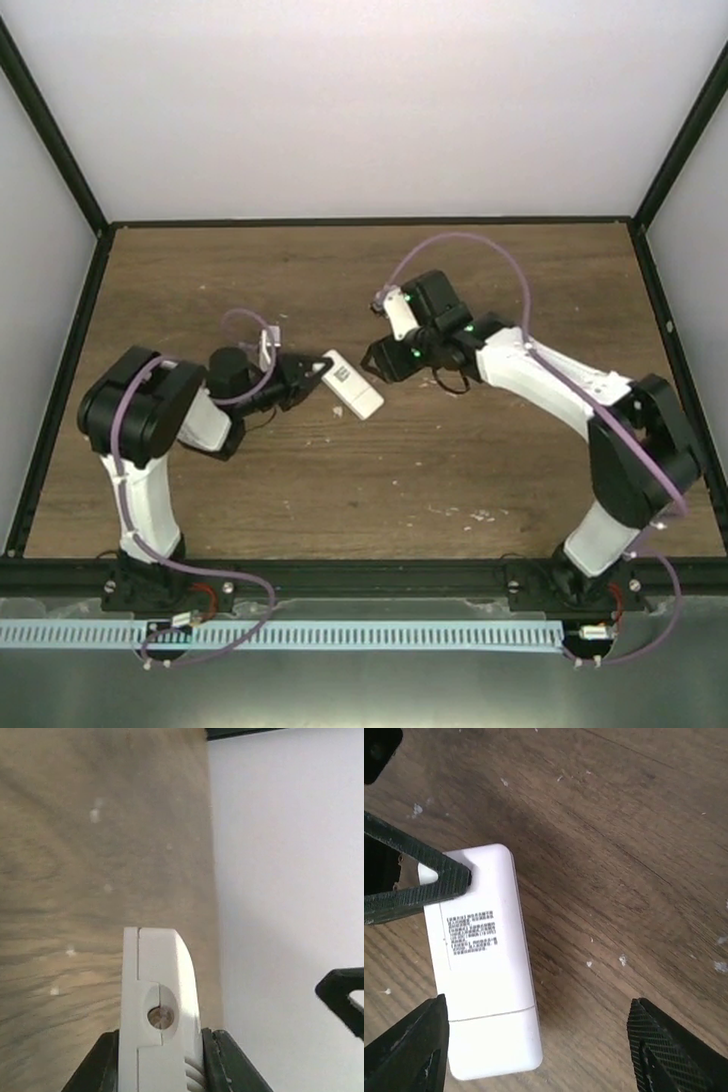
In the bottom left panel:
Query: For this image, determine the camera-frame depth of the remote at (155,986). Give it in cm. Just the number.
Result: 8.5
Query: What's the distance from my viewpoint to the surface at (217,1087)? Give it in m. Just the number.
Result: 0.069
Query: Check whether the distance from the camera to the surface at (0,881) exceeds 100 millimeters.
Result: Yes.
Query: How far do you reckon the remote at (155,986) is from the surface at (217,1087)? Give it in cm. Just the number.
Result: 2.4
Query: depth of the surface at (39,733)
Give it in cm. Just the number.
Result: 18.2
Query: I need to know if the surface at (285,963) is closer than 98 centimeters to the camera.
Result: Yes.
